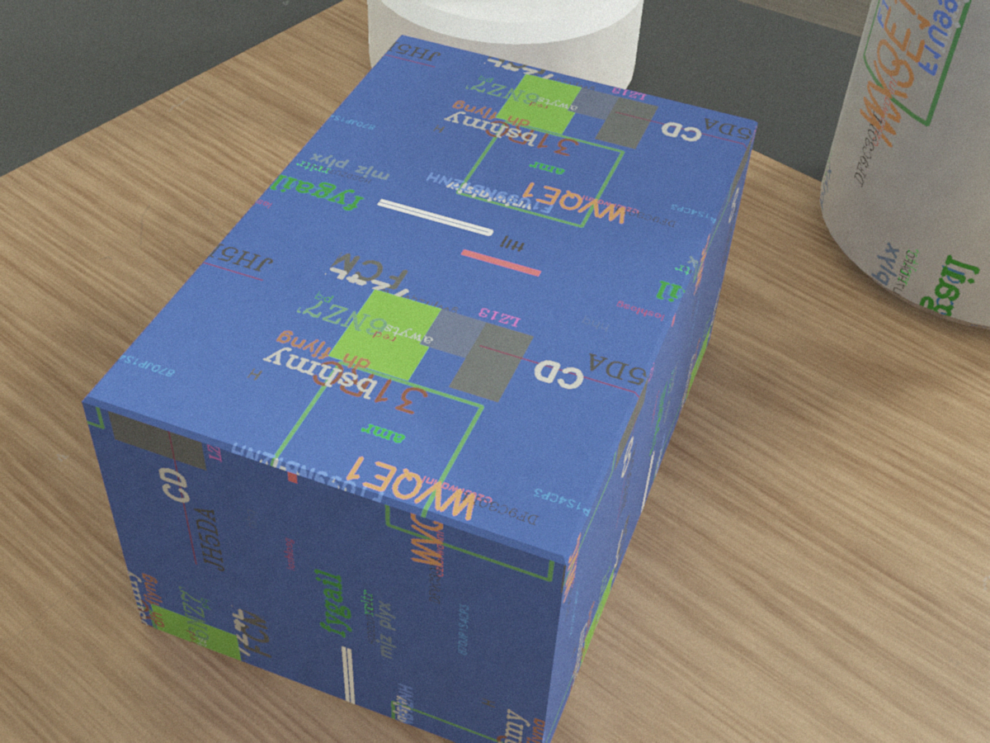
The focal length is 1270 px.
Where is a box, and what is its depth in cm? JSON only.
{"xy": [426, 389], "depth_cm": 20.1}
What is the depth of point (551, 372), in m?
0.20
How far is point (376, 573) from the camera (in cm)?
19.8
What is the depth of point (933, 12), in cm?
26.7
